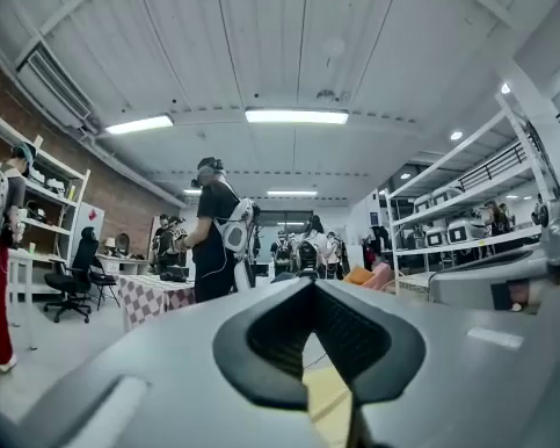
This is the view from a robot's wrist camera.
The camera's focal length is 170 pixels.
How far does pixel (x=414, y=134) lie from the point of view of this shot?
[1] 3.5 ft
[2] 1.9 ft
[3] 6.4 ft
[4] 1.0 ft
[3] 6.4 ft
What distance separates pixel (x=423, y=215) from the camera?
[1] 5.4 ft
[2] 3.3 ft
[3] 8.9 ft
[1] 5.4 ft
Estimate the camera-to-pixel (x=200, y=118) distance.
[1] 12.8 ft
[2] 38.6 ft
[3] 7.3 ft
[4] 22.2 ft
[3] 7.3 ft
